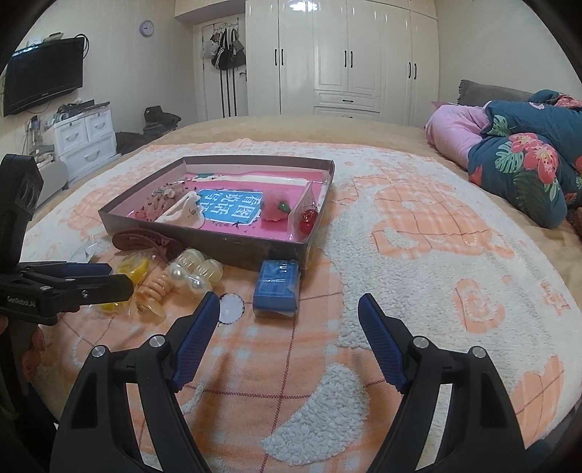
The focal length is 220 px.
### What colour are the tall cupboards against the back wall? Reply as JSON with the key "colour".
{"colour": "white"}

### Find which of pixel (244, 65) and the small blue box near (278, 286) lies farther from the camera. Tell me briefly.
Pixel (244, 65) is further.

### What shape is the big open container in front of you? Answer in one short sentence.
It is rectangular.

### Camera distance of the orange-and-white blanket near (418, 226), in centimeters? Tell me briefly.
That's 25.5 cm.

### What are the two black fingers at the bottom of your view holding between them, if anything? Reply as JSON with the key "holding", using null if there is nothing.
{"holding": null}

